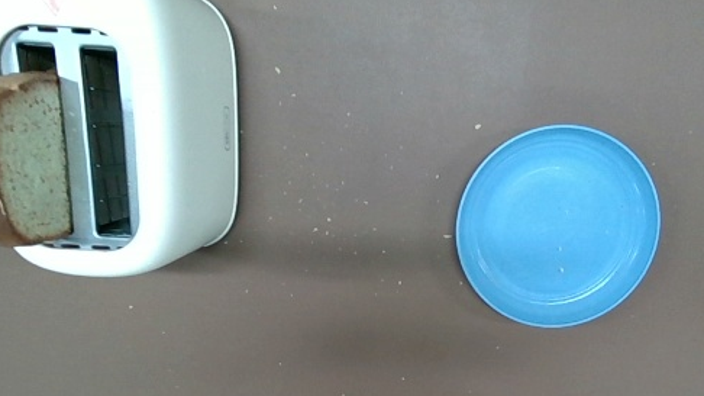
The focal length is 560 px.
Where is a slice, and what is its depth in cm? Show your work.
Position in the image: (10, 145)
Edge pixels: (4, 77), (19, 243)
Apparent size = √((19 − 4)² + (243 − 77)²) = 167 px
True size ≈ 10.0 cm
Depth = focal length × true size / apparent size = 560 × 10.0 / 167 = 33.5 cm
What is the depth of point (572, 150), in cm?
53.4
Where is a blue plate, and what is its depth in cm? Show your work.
Position in the image: (556, 222)
Edge pixels: (484, 299), (631, 153)
Apparent size = √((631 − 484)² + (299 − 153)²) = 207 px
True size ≈ 19.7 cm
Depth = focal length × true size / apparent size = 560 × 19.7 / 207 = 53.3 cm
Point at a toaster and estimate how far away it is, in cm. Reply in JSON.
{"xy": [139, 48], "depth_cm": 37.1}
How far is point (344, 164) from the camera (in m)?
0.549
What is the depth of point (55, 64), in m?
0.399
